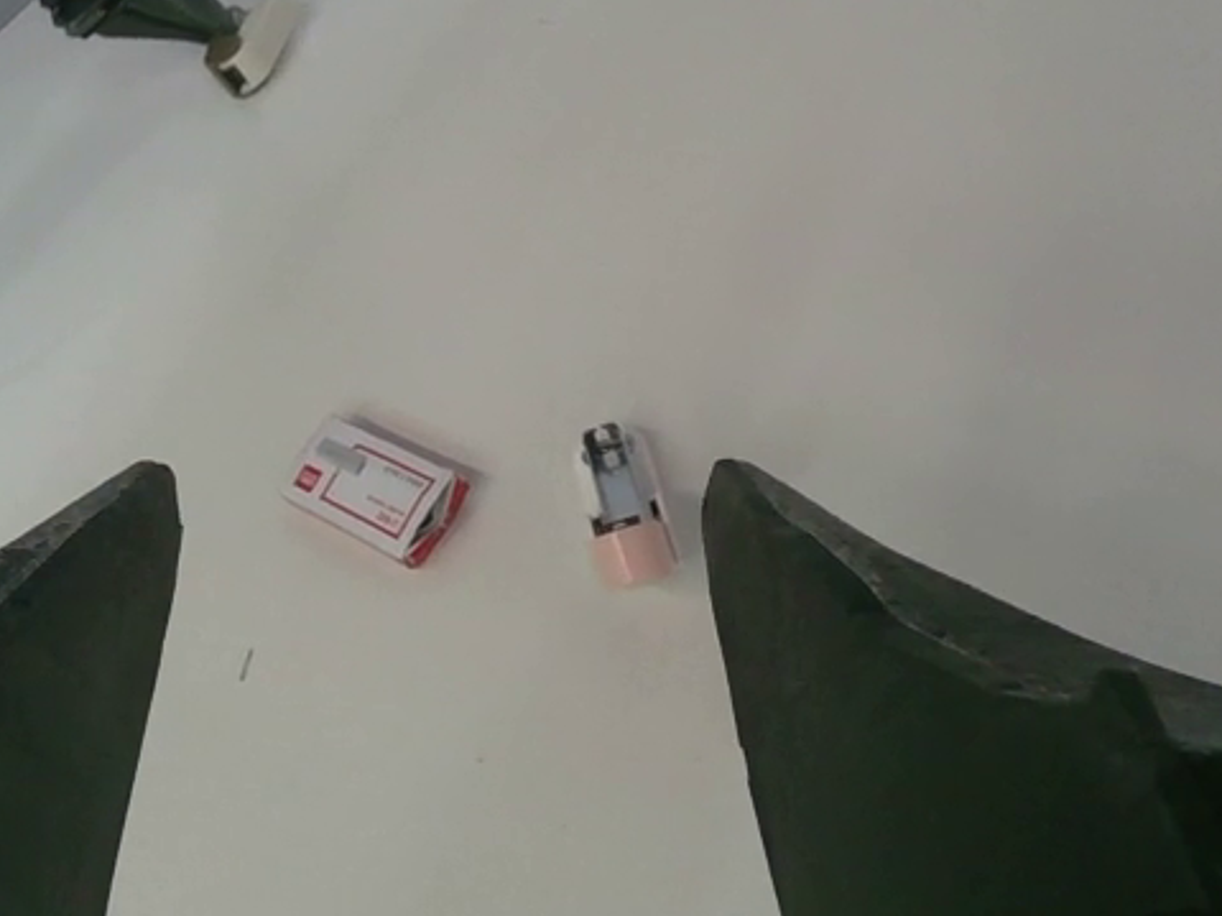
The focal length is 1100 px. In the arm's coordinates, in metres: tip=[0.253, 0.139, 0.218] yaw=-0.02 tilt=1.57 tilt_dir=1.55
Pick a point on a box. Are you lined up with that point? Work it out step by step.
Box: at (373, 483)
Spot straight below the gripper: (713, 867)
Offset right in the image ≈ -0.104 m
Offset up in the image ≈ 0.143 m
Image right, in the arm's axes = (cos(yaw), sin(yaw)) = (cos(-0.02), sin(-0.02)) = (1.000, -0.020)
Image up, in the arm's axes = (-sin(yaw), cos(yaw)) = (0.020, 1.000)
Move = offset right × image right + offset up × image up = -0.104 × (1.000, -0.020) + 0.143 × (0.020, 1.000) = (-0.101, 0.145) m
New position = tip + move = (0.253, 0.139) + (-0.101, 0.145) = (0.152, 0.284) m
Distance to move = √((-0.101)² + 0.145²) = 0.177 m
Lined up (within 0.02 m)? 0.177 ≥ 0.02, so no
